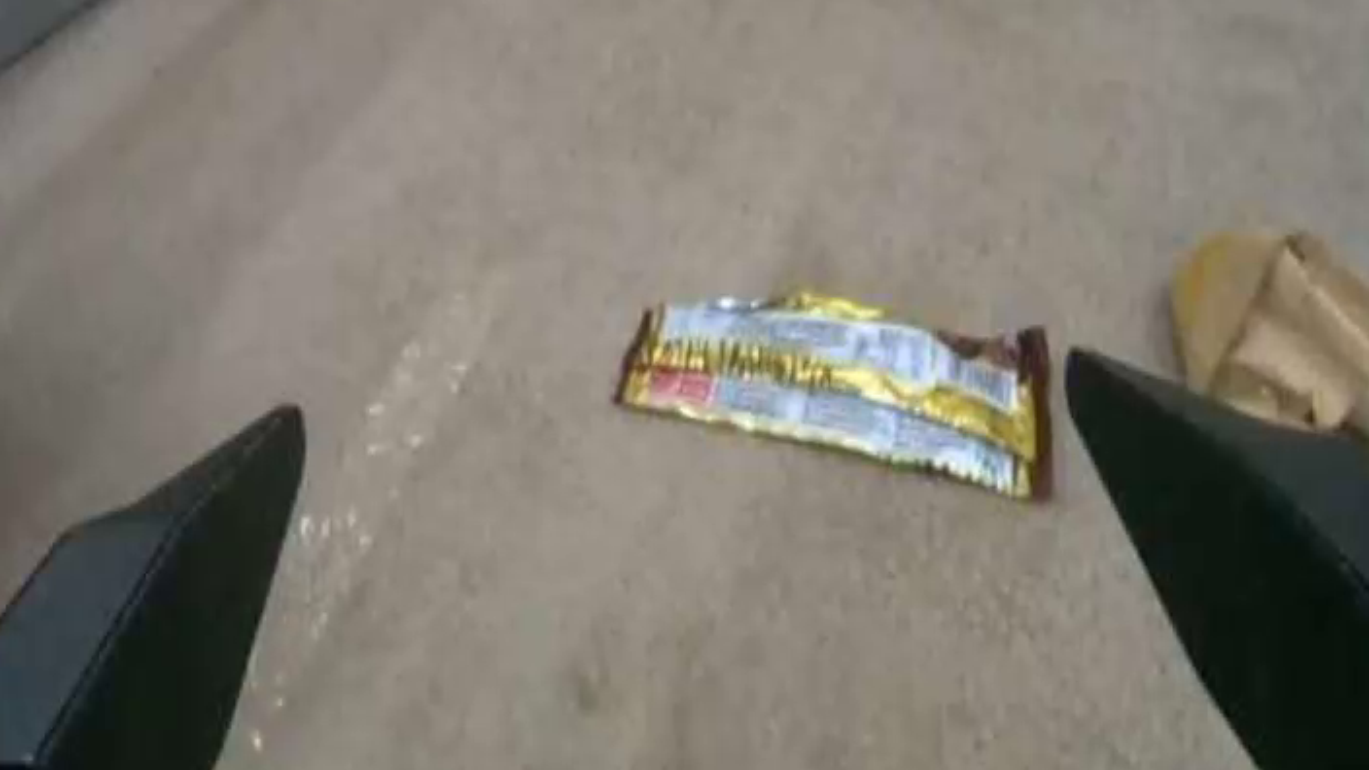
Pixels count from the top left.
Set the gripper width for the wrapper: how wide is it?
[A] 133 millimeters
[B] 68 millimeters
Answer: [B] 68 millimeters
Need to know how long the wrapper is before moving on.
[A] 92 millimeters
[B] 201 millimeters
[C] 20 millimeters
[D] 43 millimeters
Answer: [B] 201 millimeters
I'd like the distance from the camera to the wrapper.
[A] 49 millimeters
[B] 463 millimeters
[C] 219 millimeters
[D] 104 millimeters
Answer: [B] 463 millimeters
